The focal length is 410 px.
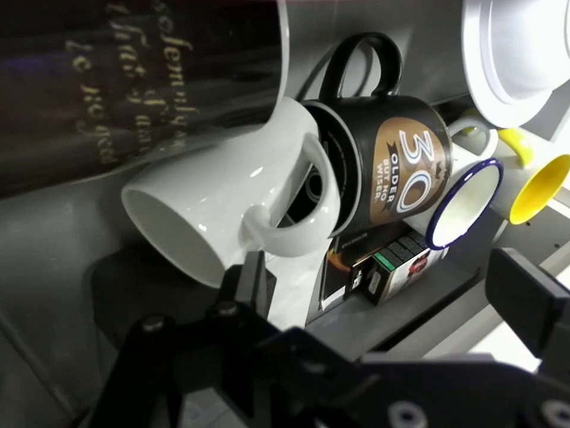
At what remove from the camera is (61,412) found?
315 mm

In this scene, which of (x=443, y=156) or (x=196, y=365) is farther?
(x=443, y=156)

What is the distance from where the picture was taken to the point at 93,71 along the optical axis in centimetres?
11.2

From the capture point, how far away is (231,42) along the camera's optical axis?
130mm

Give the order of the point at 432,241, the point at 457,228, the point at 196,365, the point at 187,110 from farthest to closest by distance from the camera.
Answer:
the point at 457,228, the point at 432,241, the point at 187,110, the point at 196,365

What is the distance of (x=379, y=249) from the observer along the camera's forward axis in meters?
0.484

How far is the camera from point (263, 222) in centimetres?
18.6

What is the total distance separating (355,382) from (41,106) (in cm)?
10.4

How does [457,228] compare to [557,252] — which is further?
[557,252]

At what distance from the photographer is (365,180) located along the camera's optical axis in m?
0.219

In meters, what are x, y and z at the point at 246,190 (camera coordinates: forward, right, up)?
(0.188, -0.018, 0.011)

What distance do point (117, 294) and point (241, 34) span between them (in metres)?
0.165

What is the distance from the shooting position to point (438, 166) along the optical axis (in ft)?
0.846

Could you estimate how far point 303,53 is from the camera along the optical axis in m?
0.252

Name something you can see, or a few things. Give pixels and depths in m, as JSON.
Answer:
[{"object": "white mug", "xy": [222, 179], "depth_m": 0.185}, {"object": "black mug", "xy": [406, 166], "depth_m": 0.239}, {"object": "blue-rimmed mug", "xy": [465, 204], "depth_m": 0.369}, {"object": "white dish", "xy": [537, 41], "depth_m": 0.276}, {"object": "yellow-lined mug", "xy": [540, 190], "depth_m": 0.413}, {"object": "dark cup", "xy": [98, 89], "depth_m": 0.114}]

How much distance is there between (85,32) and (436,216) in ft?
0.879

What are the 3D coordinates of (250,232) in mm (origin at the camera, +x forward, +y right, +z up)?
(188, -16, -9)

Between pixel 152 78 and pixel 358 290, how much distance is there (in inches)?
17.67
